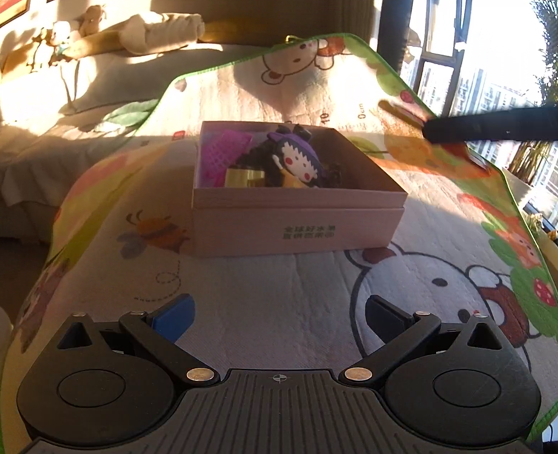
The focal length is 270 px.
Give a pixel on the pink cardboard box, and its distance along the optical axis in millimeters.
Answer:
(296,228), 226 millimeters

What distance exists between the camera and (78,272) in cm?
18.3

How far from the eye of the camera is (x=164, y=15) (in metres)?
0.899

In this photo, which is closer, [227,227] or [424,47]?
[227,227]

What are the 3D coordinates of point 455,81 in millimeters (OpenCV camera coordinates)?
(1892, -1569, 2098)

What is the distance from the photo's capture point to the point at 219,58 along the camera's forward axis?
3.320 feet

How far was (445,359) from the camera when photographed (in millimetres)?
56

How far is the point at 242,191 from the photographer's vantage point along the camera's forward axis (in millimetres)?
194

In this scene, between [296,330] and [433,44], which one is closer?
[296,330]

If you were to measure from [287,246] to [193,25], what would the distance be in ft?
3.796

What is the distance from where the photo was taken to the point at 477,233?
0.334 m

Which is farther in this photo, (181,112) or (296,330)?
(181,112)

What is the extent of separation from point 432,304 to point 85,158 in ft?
2.812

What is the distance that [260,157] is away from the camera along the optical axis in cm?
25.9

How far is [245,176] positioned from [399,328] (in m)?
0.196

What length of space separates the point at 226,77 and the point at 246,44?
1.687ft

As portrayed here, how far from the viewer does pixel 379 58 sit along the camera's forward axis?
0.607 m

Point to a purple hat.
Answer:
[301,143]

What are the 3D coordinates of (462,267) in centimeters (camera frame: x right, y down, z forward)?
(22.0, 4.8, 26.2)

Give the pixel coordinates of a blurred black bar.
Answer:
(493, 129)

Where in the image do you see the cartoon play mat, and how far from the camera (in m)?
(264, 293), 0.205 m
